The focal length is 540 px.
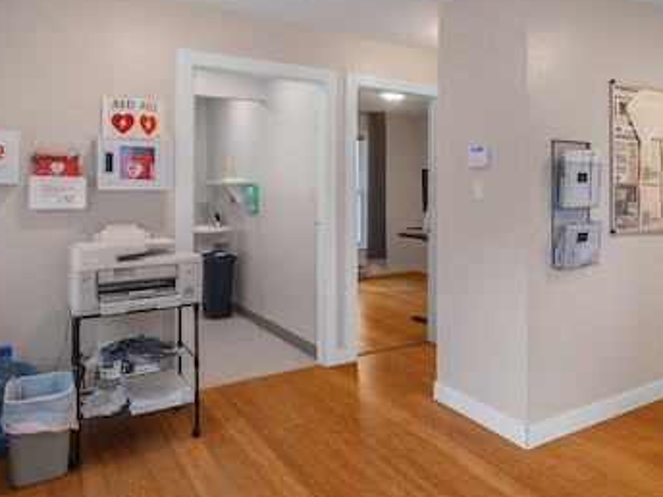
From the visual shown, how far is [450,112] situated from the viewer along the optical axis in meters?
3.07

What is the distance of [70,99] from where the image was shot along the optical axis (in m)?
3.10

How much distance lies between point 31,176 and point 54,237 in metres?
0.35

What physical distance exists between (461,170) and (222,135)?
143 inches

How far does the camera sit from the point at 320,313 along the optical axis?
403 centimetres

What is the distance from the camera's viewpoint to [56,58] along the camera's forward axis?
3065 millimetres

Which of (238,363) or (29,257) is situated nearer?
(29,257)

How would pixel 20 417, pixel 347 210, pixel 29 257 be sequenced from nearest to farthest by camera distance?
pixel 20 417, pixel 29 257, pixel 347 210

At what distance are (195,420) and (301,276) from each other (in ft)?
5.30

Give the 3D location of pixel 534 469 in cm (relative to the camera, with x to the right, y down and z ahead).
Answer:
(96, 102, 251)

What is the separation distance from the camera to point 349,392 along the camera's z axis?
356 centimetres

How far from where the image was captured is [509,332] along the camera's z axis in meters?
2.77

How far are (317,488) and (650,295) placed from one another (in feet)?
7.25

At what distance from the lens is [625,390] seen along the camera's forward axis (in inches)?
120

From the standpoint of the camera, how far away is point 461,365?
314cm

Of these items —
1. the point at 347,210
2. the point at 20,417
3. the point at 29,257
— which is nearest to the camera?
the point at 20,417

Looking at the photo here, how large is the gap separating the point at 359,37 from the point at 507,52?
1.54 meters

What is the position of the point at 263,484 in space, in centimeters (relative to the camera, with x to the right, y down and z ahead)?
(-28, 102, 254)

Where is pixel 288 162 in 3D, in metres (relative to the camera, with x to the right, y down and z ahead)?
(-0.33, -0.73, 4.53)

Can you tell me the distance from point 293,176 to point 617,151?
2500 millimetres

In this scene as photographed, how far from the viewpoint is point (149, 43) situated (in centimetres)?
326

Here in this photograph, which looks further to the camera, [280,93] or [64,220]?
[280,93]

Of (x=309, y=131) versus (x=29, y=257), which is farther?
(x=309, y=131)
